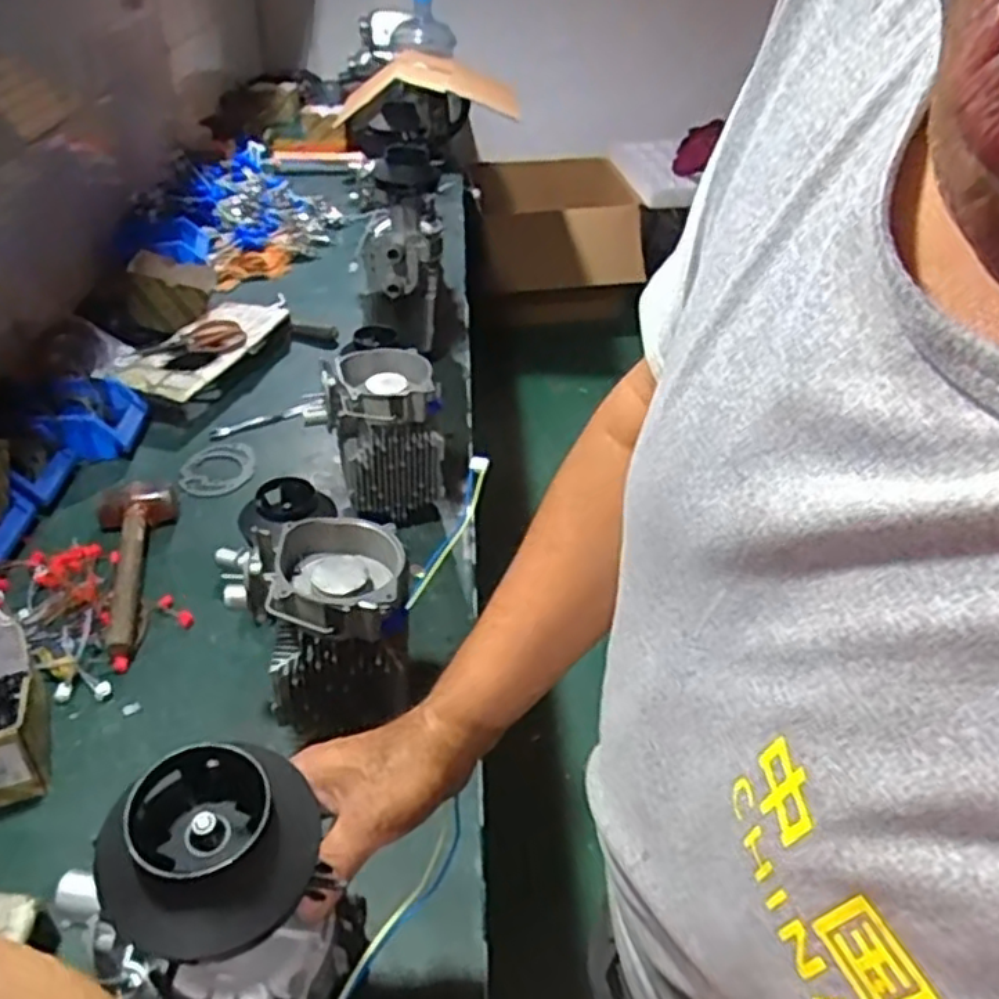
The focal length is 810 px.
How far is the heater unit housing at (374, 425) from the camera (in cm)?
102.4
